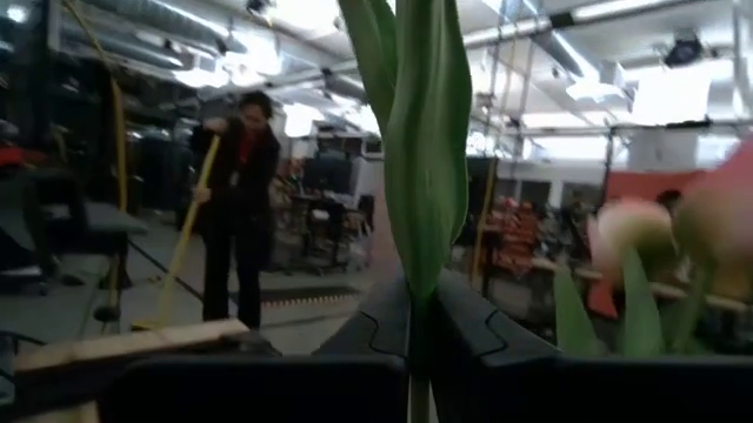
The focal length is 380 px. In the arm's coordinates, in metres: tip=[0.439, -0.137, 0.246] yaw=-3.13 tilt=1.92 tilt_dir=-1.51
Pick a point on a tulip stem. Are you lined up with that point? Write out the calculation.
Tulip stem: pixel (420, 176)
Where the gripper would land if it went straight down: below the image
Gap right in the image ≈ -0.004 m
Gap up in the image ≈ -0.019 m (measured parallel to the ground, though from here the point appears above the landing spot)
Image right, in the arm's axes = (cos(yaw), sin(yaw)) = (cos(-3.13), sin(-3.13)) = (-1.000, -0.012)
Image up, in the arm's axes = (-sin(yaw), cos(yaw)) = (0.012, -1.000)
Move = gap right * image right + gap up * image up = -0.004 * (-1.000, -0.012) + (-0.019) * (0.012, -1.000) = (0.004, 0.019) m
Goal = tip + move = (0.439, -0.137) + (0.004, 0.019) = (0.443, -0.118) m
Length of the move = sqrt(0.004^2 + 0.019^2) = 0.019 m
Lined up (within 0.02 m)? 0.019 < 0.02, so yes
